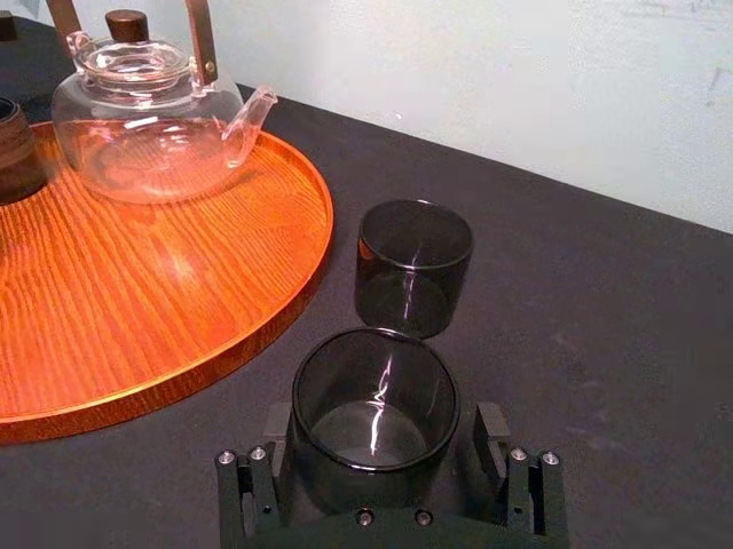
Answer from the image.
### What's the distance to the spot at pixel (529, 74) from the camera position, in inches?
16

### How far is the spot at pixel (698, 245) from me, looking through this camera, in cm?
37

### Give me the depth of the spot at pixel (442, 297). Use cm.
26

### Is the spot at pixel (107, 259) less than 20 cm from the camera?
no

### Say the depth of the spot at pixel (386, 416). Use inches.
9

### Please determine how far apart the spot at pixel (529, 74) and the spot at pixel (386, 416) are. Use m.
0.34

